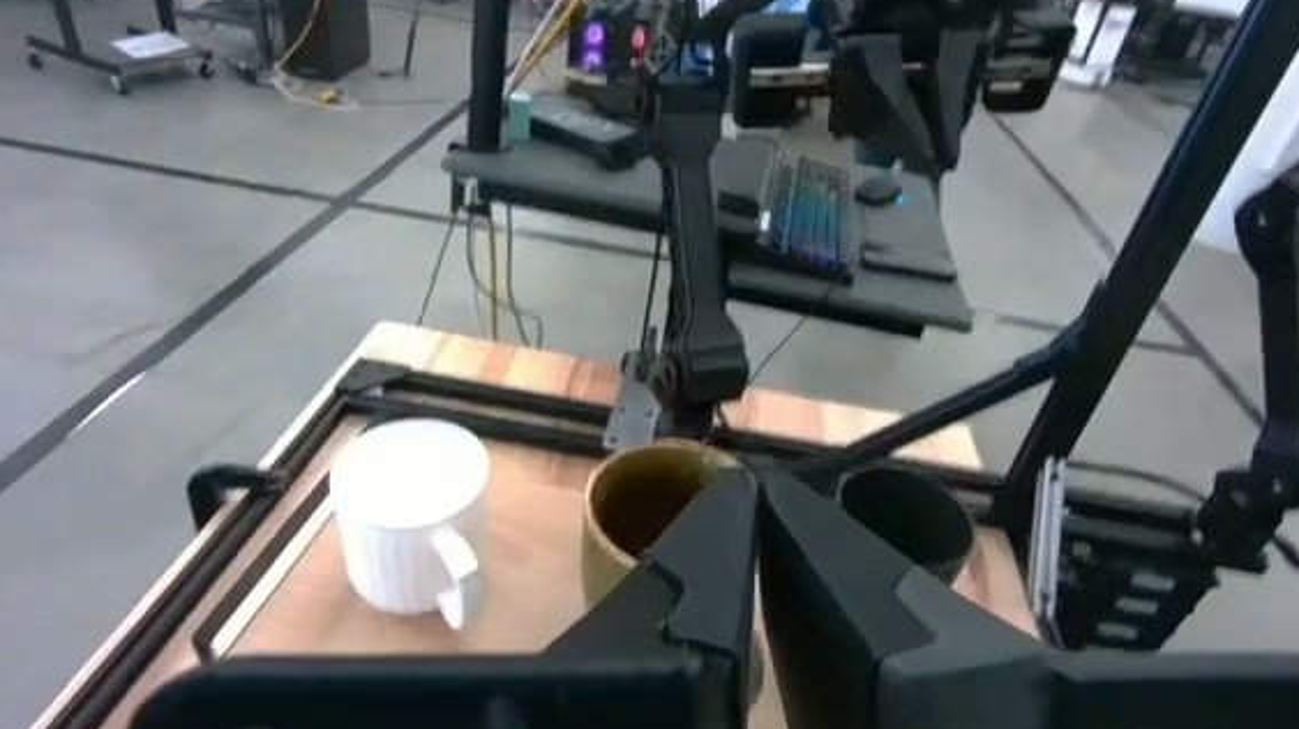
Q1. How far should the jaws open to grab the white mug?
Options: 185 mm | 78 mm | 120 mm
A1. 78 mm

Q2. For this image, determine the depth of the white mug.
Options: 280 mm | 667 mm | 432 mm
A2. 432 mm

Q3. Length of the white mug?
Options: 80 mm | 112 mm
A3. 112 mm

